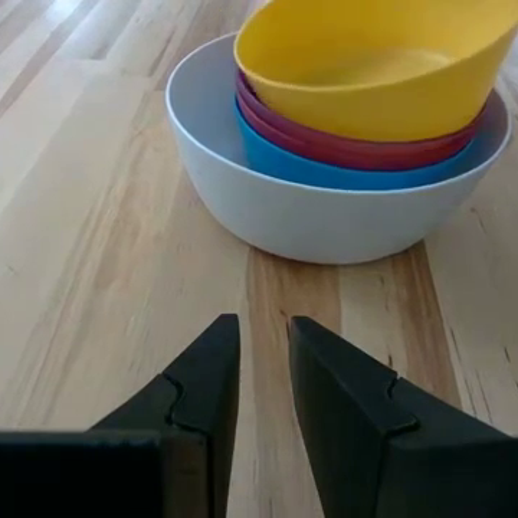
large white plastic bowl visible - true
